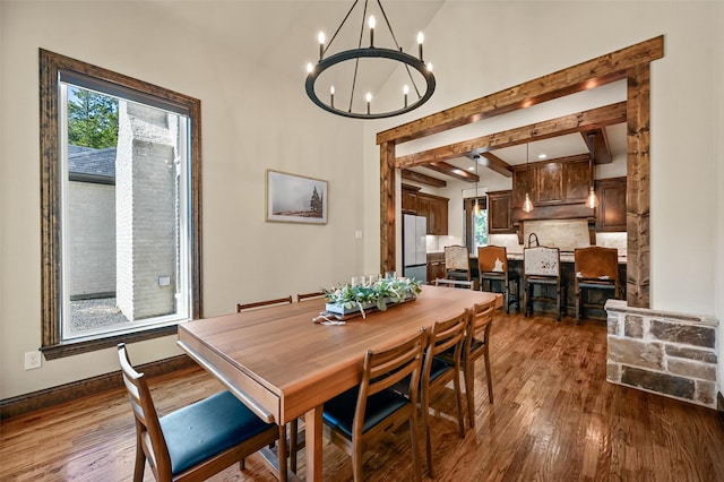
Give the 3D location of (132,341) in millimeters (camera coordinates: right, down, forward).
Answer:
(-1930, 844, 2562)

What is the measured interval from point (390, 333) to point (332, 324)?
0.35 metres

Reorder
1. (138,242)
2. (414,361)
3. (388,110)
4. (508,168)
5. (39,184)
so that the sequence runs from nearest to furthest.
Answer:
(414,361)
(39,184)
(138,242)
(388,110)
(508,168)

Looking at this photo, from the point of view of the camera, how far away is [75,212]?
94.5 inches

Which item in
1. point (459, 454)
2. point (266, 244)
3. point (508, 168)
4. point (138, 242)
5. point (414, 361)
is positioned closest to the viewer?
point (414, 361)

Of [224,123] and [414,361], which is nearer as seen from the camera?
[414,361]

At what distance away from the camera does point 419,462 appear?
57.3 inches

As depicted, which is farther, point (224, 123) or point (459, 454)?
point (224, 123)

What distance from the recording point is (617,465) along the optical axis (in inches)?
64.0

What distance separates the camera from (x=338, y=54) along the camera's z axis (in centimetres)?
176

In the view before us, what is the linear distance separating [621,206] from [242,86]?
653 centimetres

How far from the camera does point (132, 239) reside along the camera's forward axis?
2717 mm

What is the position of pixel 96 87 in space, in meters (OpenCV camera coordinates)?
(-2.14, -1.24, 2.46)

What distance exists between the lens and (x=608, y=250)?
394 centimetres

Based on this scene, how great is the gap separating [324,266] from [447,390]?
222cm

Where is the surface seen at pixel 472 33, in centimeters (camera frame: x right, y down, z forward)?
(125, -235, 345)

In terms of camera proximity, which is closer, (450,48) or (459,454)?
(459,454)

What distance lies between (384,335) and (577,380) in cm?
213

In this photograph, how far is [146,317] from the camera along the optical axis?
9.21 ft

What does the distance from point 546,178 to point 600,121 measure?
120 inches

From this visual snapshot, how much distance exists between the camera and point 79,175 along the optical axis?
7.99ft

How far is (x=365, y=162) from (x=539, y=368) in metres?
3.41

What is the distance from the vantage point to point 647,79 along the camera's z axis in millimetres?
2395
